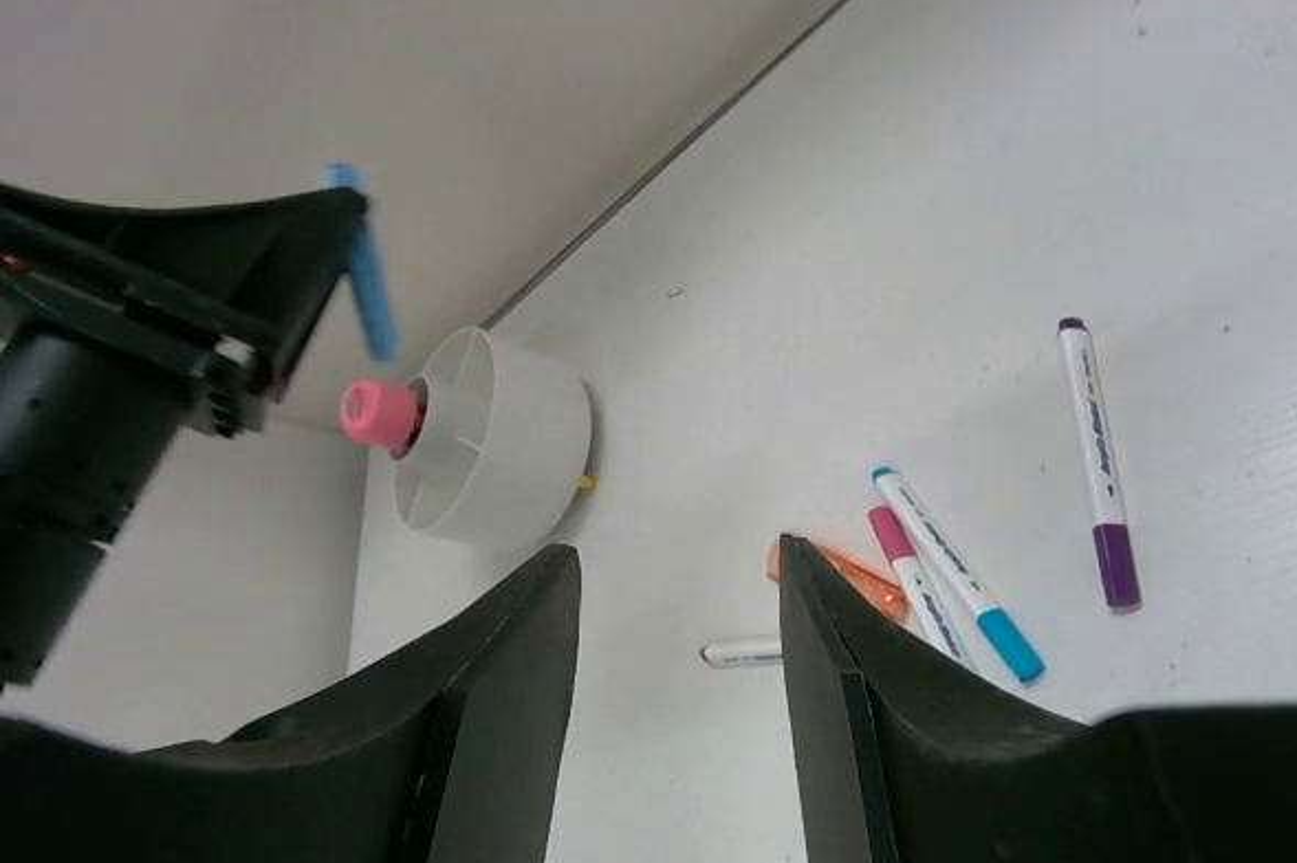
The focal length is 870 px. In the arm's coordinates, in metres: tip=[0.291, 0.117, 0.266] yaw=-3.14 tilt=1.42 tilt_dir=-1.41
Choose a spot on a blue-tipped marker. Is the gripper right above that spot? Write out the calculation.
Blue-tipped marker: at (992, 617)
Spot straight below the gripper: (1226, 718)
Offset right in the picture ≈ -0.077 m
Offset up in the picture ≈ 0.051 m
Picture right, in the arm's axes = (cos(yaw), sin(yaw)) = (cos(-3.14), sin(-3.14)) = (-1.000, -0.002)
Picture up, in the arm's axes = (-sin(yaw), cos(yaw)) = (0.002, -1.000)
Move = offset right * picture right + offset up * picture up = -0.077 * (-1.000, -0.002) + 0.051 * (0.002, -1.000) = (0.077, -0.051) m
Goal = tip + move = (0.291, 0.117) + (0.077, -0.051) = (0.368, 0.066) m
Length of the move = sqrt(0.077^2 + (-0.051)^2) = 0.092 m
Lined up (within 0.02 m)? 0.092 >= 0.02, so no
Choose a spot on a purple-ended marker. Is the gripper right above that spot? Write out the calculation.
Purple-ended marker: at (1093, 423)
Spot straight below the gripper: (1226, 718)
Offset right in the picture ≈ -0.018 m
Offset up in the picture ≈ 0.119 m
Picture right, in the arm's axes = (cos(yaw), sin(yaw)) = (cos(-3.14), sin(-3.14)) = (-1.000, -0.002)
Picture up, in the arm's axes = (-sin(yaw), cos(yaw)) = (0.002, -1.000)
Move = offset right * picture right + offset up * picture up = -0.018 * (-1.000, -0.002) + 0.119 * (0.002, -1.000) = (0.018, -0.119) m
Goal = tip + move = (0.291, 0.117) + (0.018, -0.119) = (0.309, -0.002) m
Length of the move = sqrt(0.018^2 + (-0.119)^2) = 0.120 m
Lined up (within 0.02 m)? 0.120 >= 0.02, so no
